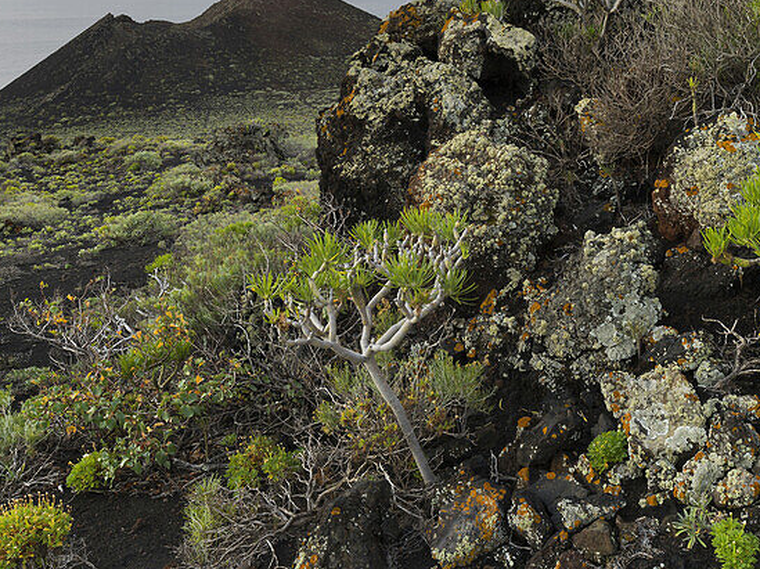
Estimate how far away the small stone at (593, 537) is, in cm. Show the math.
Endpoints: (573, 547), (609, 525)
Actual size ≈ 24.0 cm
Size in pixels = sqrt((609 - 573)^2 + (547 - 525)^2) = 42 px
Focal length ≈ 610 px
Distance from the camera = focal length * actual size / size in pixels = 610 * 24.0 / 42 = 348.6 cm
